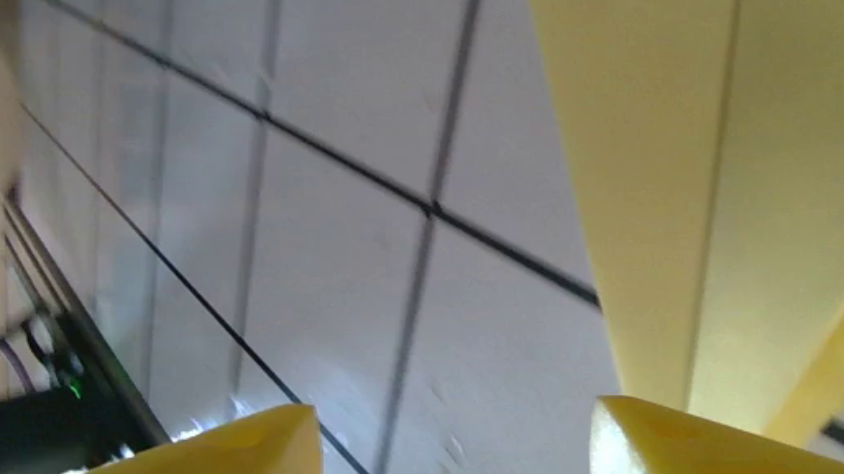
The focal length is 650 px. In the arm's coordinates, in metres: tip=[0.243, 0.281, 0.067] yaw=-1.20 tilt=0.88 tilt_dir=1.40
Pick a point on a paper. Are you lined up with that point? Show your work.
Paper: at (734, 91)
Spot straight below the gripper: (667, 343)
Offset right in the image ≈ 0.015 m
Offset up in the image ≈ 0.051 m
Image right, in the arm's axes = (cos(yaw), sin(yaw)) = (cos(-1.20), sin(-1.20)) = (0.362, -0.932)
Image up, in the arm's axes = (-sin(yaw), cos(yaw)) = (0.932, 0.362)
Move = offset right × image right + offset up × image up = 0.015 × (0.362, -0.932) + 0.051 × (0.932, 0.362) = (0.053, 0.004) m
Target = tip + move = (0.243, 0.281) + (0.053, 0.004) = (0.296, 0.285) m
Distance to move = √(0.053² + 0.004²) = 0.053 m
Lined up (within 0.02 m)? 0.053 ≥ 0.02, so no
